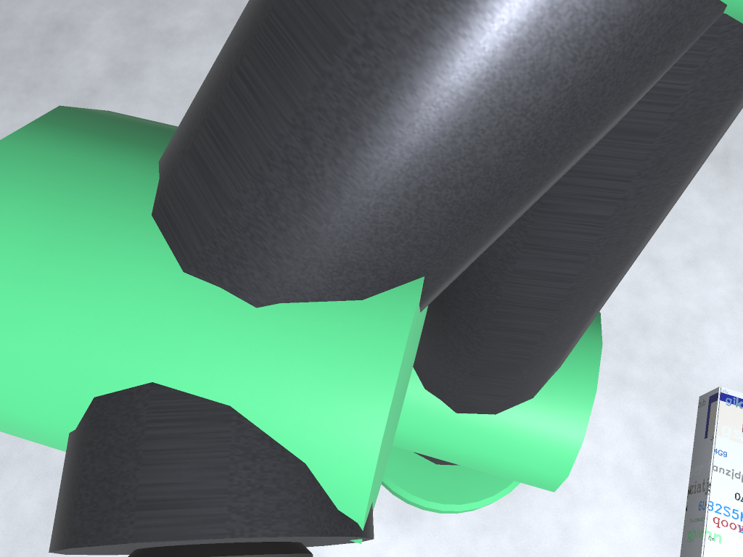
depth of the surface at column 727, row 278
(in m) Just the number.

0.523

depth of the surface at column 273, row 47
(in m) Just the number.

0.119

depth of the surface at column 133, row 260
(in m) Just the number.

0.143

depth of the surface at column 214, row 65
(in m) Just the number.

0.142

